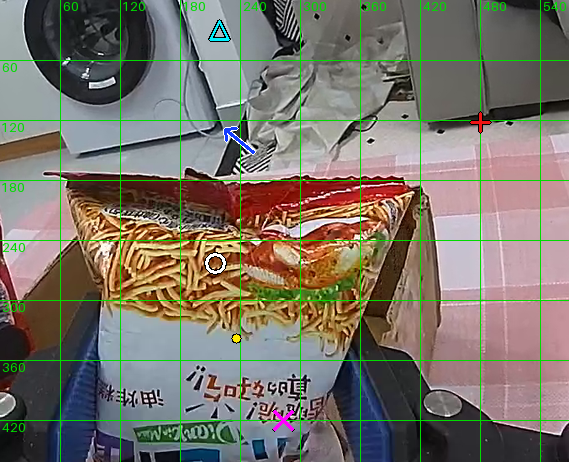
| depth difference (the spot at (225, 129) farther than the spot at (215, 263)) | 1603 millimeters |
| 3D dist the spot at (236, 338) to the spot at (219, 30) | 1570 millimeters |
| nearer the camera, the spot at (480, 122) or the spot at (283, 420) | the spot at (283, 420) |
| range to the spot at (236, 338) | 92 millimeters |
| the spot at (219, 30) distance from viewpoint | 1513 millimeters |
